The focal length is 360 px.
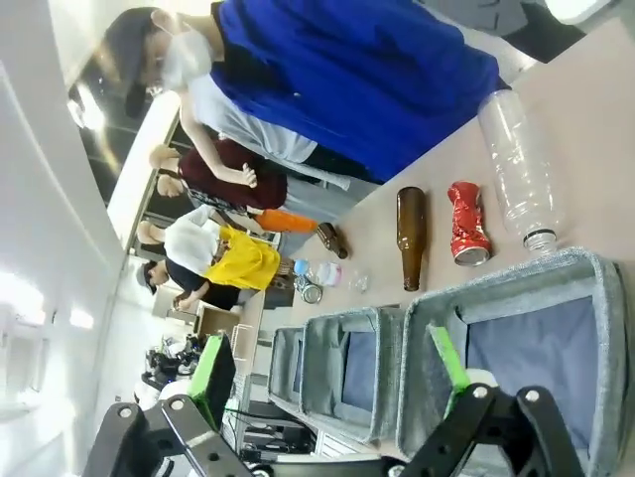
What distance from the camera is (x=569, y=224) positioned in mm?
361

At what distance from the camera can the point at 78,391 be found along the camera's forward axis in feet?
11.088

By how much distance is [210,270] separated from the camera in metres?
2.460

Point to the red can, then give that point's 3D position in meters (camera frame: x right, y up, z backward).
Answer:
[466,224], at (0.217, 0.032, -0.497)

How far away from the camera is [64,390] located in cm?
296.6

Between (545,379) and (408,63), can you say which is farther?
(408,63)

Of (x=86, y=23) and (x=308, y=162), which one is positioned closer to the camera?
(x=308, y=162)

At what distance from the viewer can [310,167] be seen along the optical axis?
1445 mm

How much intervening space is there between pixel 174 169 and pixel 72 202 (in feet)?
5.250

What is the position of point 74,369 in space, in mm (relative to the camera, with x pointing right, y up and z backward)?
(-2781, -1406, -3288)

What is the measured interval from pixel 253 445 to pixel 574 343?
93.79 inches

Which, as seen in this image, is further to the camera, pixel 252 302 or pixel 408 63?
pixel 252 302

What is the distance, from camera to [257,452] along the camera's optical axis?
6.873ft

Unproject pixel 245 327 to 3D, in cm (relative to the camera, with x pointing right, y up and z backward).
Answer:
(-50.9, -56.8, -243.6)

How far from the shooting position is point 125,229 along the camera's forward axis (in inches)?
196.24

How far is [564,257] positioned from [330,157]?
47.31 inches

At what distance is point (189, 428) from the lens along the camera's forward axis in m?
0.091

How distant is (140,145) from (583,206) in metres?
5.794

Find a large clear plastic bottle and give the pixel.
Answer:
(519, 169)
